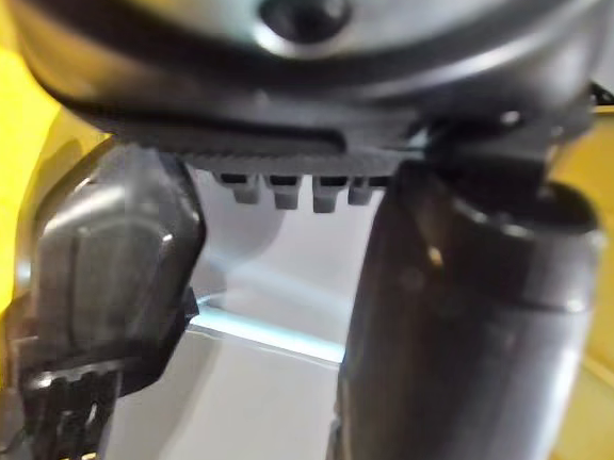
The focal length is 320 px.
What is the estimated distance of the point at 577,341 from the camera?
46 millimetres

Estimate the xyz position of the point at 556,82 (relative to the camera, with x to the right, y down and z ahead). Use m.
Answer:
(0.040, -0.024, 0.052)

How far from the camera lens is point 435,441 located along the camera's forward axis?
0.178 ft

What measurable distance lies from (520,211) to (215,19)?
0.054 m

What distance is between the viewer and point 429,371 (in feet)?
0.174

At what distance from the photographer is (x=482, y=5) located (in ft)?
0.147

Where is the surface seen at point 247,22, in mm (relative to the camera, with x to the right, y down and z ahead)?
(-9, -31, 49)

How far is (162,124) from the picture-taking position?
6.3 cm

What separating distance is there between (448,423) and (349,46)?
0.063 meters

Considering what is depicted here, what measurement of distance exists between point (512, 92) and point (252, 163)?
52 millimetres

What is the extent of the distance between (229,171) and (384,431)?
0.068 metres

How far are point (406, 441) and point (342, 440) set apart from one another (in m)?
0.022

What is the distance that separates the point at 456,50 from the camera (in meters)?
0.048

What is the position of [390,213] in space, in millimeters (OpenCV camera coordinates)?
(15, -3, 58)

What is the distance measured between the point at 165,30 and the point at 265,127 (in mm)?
21

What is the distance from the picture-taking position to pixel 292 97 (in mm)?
54

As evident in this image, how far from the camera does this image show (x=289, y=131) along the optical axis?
6.1cm

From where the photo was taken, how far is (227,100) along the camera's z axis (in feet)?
0.184
